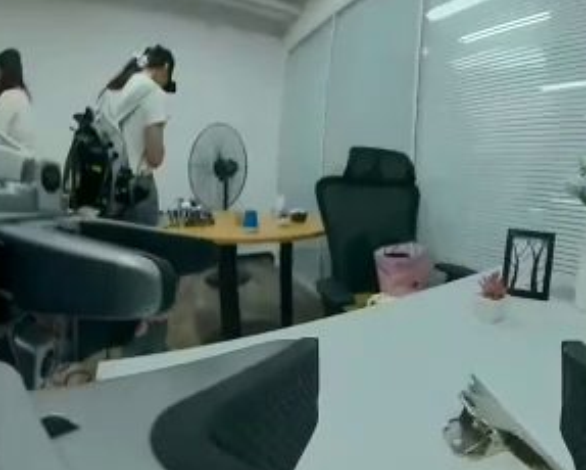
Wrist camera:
Guess how far the spot at x=201, y=215 is from the lens. (in feet)
~5.5 ft
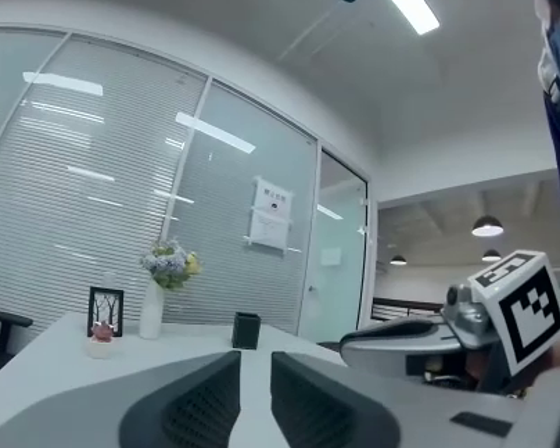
Guess how far the spot at x=164, y=107 is from the lens. (in feet)
~3.7 ft
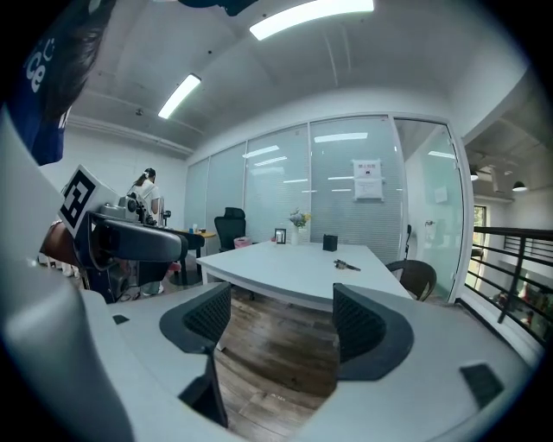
Guess how far the spot at x=308, y=210 is from the lens. (in feet)
~5.2 ft
